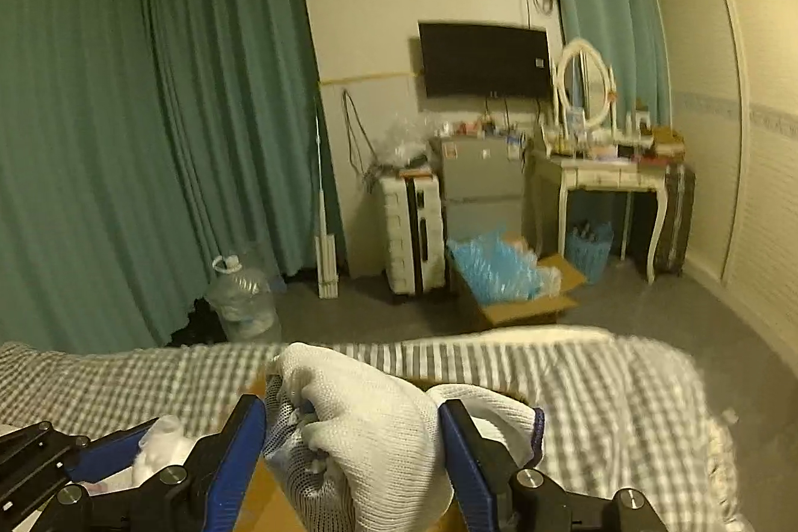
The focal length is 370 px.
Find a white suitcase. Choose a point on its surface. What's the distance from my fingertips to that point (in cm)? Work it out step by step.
Where the fingertips would meet: pixel (355, 409), depth ~ 12.9 cm
White suitcase: pixel (410, 201), depth ~ 159.5 cm
Forward = object depth - fingertip depth = 159.5 - 12.9 = 146.6 cm
Right of the fingertips ~ 26.0 cm
Down from the fingertips ~ -51.0 cm
Total distance = sqrt(forward**2 + right**2 + down**2) = sqrt(146.6**2 + 26.0**2 + (-51.0)**2) = 157.4 cm
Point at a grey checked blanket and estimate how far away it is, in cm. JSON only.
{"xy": [624, 404], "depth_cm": 31.3}
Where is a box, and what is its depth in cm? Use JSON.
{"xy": [544, 309], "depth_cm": 130.1}
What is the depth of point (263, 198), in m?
2.063
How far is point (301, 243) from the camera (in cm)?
220.0
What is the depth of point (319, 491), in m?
0.103
